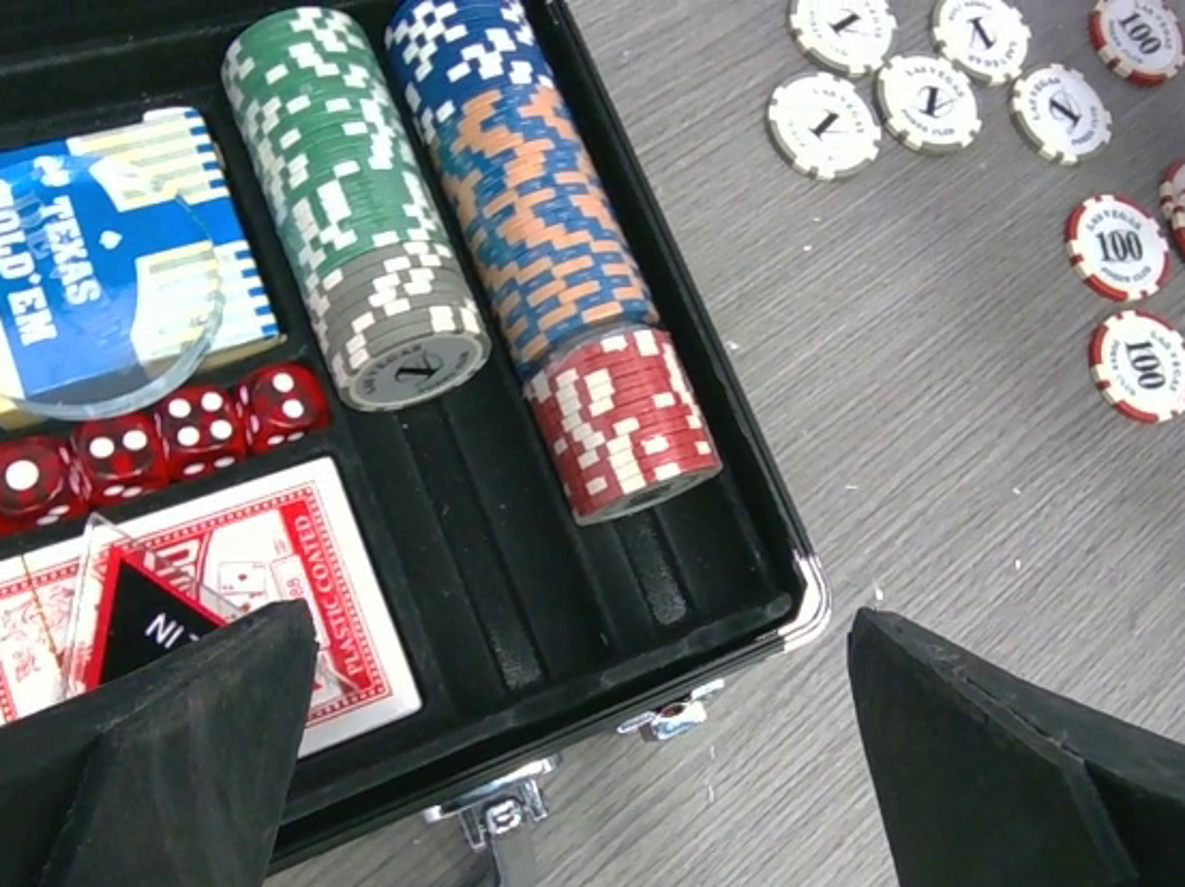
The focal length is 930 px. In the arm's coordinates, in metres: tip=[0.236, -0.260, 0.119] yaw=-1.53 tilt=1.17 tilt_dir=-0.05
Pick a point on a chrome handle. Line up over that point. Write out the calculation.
Chrome handle: pixel (498, 808)
Where the gripper would land: (512, 686)
Gap right in the image ≈ -0.004 m
Gap up in the image ≈ -0.029 m
Image right, in the arm's axes = (cos(yaw), sin(yaw)) = (cos(-1.53), sin(-1.53)) = (0.041, -0.999)
Image up, in the arm's axes = (-sin(yaw), cos(yaw)) = (0.999, 0.041)
Move = gap right × image right + gap up × image up = -0.004 × (0.041, -0.999) + (-0.029) × (0.999, 0.041) = (-0.029, 0.003) m
Goal = tip + move = (0.236, -0.260) + (-0.029, 0.003) = (0.207, -0.257) m
Length of the move = √((-0.029)² + 0.003²) = 0.029 m
Lined up to begin with (within 0.02 m)? 0.029 ≥ 0.02, so no
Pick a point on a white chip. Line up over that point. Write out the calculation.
White chip: pixel (819, 116)
Where the gripper would land: (512, 686)
Gap right in the image ≈ 0.099 m
Gap up in the image ≈ 0.190 m
Image right, in the arm's axes = (cos(yaw), sin(yaw)) = (cos(-1.53), sin(-1.53)) = (0.041, -0.999)
Image up, in the arm's axes = (-sin(yaw), cos(yaw)) = (0.999, 0.041)
Move = gap right × image right + gap up × image up = 0.099 × (0.041, -0.999) + 0.190 × (0.999, 0.041) = (0.194, -0.091) m
Goal = tip + move = (0.236, -0.260) + (0.194, -0.091) = (0.430, -0.351) m
Length of the move = √(0.194² + (-0.091)²) = 0.214 m
Lined up to begin with (within 0.02 m)? 0.214 ≥ 0.02, so no
